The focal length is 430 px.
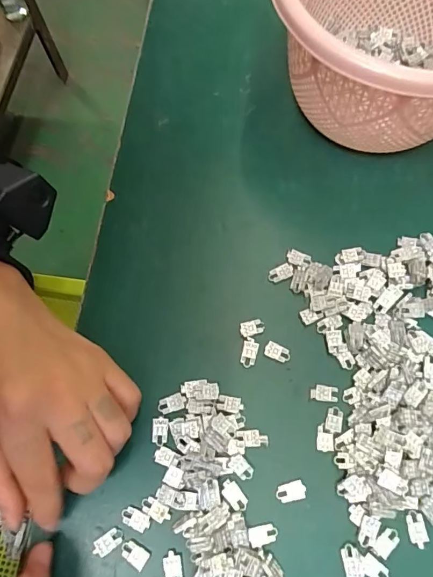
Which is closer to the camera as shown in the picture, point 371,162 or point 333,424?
point 333,424

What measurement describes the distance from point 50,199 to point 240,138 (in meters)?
0.133

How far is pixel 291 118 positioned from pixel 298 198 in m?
0.058

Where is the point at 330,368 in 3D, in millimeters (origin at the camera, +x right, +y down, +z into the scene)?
(63, 45, 238)

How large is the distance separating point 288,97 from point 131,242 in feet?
0.490

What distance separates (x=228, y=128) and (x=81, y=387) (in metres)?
0.198

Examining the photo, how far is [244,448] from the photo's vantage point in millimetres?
221

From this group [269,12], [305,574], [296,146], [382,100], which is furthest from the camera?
[269,12]

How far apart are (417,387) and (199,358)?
0.384 ft

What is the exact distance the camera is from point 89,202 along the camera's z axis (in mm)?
1228

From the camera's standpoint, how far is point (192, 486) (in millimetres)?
210

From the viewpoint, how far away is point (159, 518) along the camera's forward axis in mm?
210

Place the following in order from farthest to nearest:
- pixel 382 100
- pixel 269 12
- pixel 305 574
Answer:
pixel 269 12, pixel 382 100, pixel 305 574

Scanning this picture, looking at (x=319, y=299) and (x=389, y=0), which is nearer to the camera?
(x=319, y=299)

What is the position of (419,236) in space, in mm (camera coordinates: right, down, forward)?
(122, -31, 263)

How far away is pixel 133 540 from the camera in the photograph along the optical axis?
0.207 metres

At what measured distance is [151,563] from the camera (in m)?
0.203

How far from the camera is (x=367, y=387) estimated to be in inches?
9.02

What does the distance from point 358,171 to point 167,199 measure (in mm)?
125

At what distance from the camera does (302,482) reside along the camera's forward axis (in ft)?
0.709

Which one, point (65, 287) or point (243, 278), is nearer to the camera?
point (243, 278)

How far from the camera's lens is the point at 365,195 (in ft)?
0.910

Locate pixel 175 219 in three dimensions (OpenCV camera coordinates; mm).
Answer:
(-26, -44, 277)
